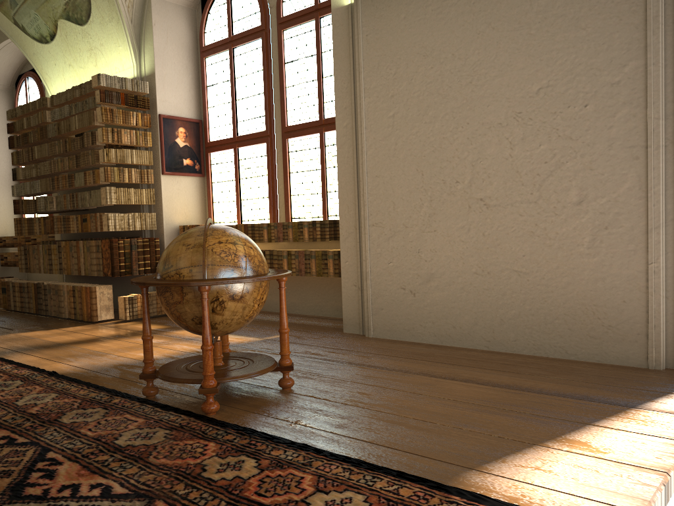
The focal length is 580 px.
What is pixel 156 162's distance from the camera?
32.2 ft

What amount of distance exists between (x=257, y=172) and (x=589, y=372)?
6.18 meters

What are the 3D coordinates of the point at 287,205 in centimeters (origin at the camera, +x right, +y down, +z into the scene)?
(-76, -91, 905)

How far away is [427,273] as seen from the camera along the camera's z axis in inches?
254

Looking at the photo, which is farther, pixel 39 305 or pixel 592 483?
pixel 39 305

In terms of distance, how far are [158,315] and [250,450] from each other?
658cm

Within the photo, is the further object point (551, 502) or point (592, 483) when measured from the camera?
point (592, 483)

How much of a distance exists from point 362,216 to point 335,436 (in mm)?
3685

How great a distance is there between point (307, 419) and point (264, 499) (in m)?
1.25

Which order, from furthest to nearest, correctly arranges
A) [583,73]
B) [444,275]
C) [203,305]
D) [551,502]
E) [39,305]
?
[39,305] → [444,275] → [583,73] → [203,305] → [551,502]

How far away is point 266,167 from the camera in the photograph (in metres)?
9.39

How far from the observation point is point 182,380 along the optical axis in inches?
172

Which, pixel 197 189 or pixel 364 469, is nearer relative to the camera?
pixel 364 469

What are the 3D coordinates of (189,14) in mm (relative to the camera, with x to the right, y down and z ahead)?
(-2560, -4356, 10157)

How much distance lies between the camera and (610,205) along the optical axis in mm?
5189

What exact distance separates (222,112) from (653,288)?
739 cm

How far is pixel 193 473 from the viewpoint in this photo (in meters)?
3.16

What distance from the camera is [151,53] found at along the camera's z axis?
9675mm

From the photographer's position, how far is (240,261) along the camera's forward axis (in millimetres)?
4432

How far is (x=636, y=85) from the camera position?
4.99 m

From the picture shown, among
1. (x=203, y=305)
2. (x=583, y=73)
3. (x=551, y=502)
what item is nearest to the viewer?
(x=551, y=502)

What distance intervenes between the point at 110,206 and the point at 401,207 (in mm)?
6354

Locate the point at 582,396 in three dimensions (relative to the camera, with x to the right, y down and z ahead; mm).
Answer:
(1834, 981, 4353)
